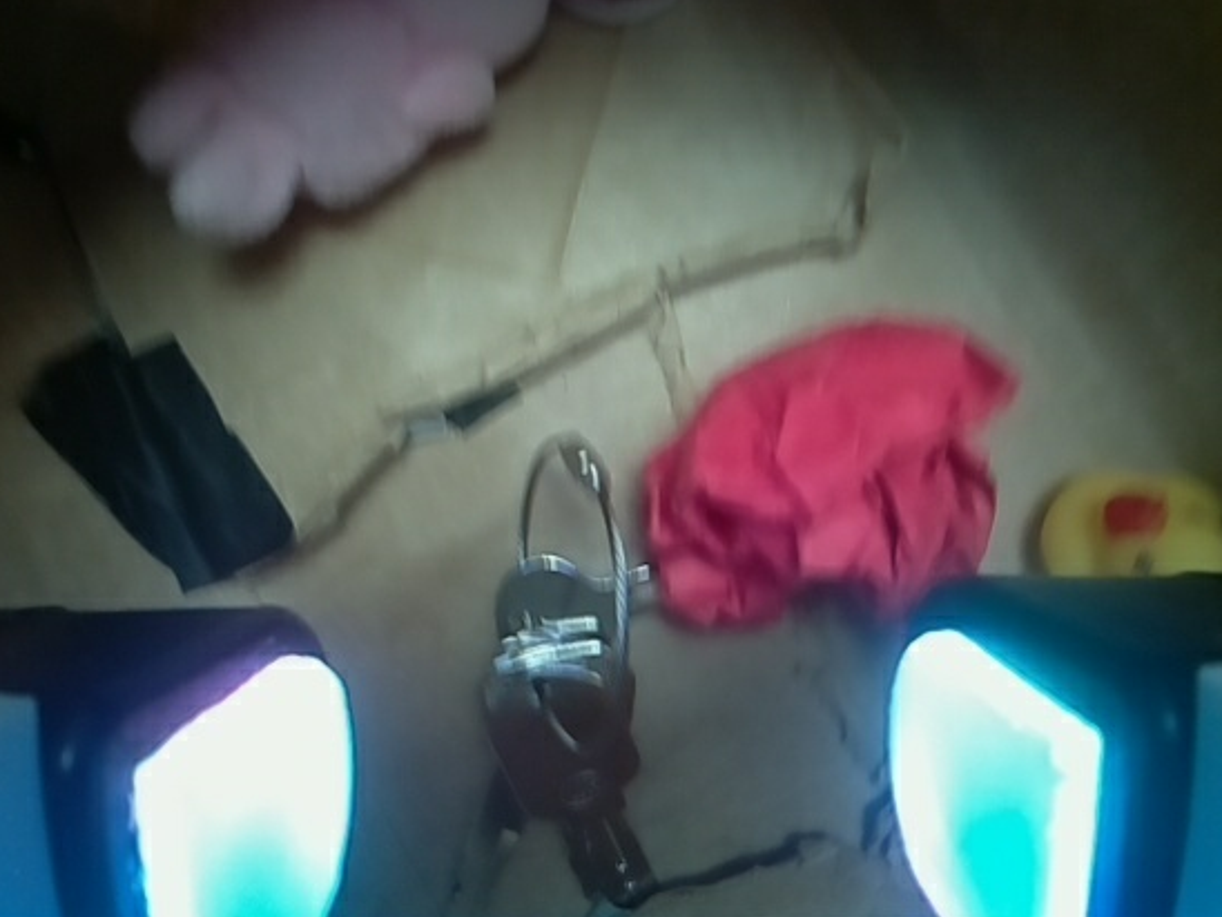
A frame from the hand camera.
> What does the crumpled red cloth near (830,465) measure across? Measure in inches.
1.4 inches.
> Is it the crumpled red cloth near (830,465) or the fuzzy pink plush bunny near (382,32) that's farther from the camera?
The fuzzy pink plush bunny.
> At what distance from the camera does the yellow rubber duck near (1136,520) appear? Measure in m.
0.111 meters.
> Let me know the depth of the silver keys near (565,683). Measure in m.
0.131 meters.
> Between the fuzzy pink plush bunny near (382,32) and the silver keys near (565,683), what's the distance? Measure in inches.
4.5 inches.
